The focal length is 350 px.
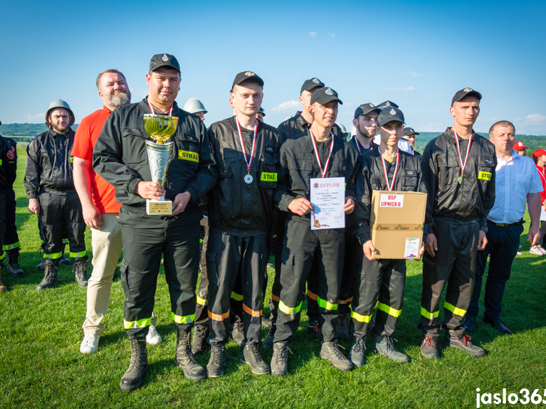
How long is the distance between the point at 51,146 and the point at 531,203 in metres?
8.17

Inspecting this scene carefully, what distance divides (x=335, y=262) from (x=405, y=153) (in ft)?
4.81

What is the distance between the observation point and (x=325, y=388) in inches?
136

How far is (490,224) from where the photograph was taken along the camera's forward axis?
17.1 feet

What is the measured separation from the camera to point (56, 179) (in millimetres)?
6317

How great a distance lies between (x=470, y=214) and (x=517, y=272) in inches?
203

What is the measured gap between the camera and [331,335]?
157 inches

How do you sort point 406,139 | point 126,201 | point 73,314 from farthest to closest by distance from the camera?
point 406,139 → point 73,314 → point 126,201

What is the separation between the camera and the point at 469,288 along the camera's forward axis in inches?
169

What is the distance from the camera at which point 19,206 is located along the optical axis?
44.8 ft

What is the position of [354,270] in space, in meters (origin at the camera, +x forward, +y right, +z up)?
(4.15, 0.97, -0.78)

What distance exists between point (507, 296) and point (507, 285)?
71 centimetres

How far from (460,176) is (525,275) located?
209 inches

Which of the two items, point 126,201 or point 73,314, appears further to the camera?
point 73,314

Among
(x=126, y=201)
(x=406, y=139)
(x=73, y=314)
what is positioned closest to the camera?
(x=126, y=201)

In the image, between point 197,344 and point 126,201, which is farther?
point 197,344

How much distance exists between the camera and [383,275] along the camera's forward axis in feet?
13.3

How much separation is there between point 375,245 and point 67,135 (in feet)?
19.4

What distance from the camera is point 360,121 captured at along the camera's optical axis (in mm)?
5126

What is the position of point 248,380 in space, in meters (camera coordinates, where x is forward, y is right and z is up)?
(3.55, -0.24, -1.77)

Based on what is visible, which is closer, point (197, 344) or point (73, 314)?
point (197, 344)

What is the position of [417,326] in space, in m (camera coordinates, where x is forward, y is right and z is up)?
(4.49, 1.85, -1.56)

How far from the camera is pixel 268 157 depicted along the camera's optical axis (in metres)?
3.75
